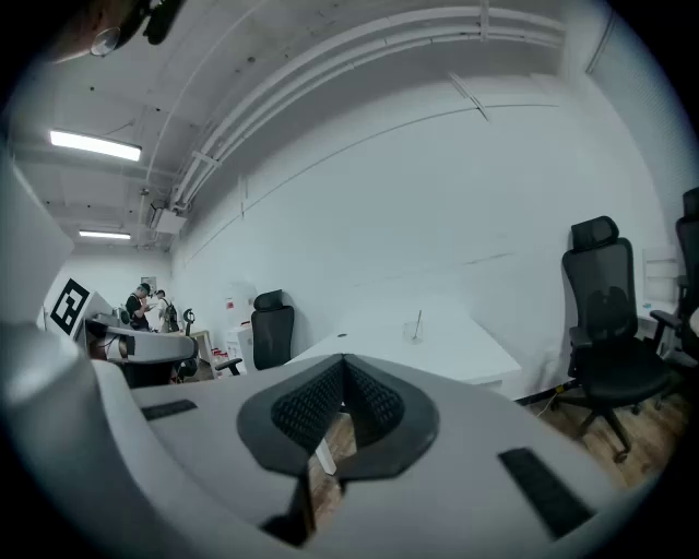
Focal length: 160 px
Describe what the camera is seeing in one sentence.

A fisheye view past a gripper with dark textured fingers shows a white table against a white wall, black office chairs, and people in the background on the left.

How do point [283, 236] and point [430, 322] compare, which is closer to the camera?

point [430, 322]

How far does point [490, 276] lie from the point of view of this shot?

Roughly 0.796 meters.

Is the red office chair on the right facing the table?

That chair is black, not red.

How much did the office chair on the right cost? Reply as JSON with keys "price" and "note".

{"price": null, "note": "can't tell the price from a photo"}

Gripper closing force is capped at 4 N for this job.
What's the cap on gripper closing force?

The closing force is capped at 4 N.

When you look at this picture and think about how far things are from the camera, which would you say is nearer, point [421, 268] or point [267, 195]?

Pretty sure it's point [421, 268].

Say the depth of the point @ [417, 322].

Approximately 0.717 meters.

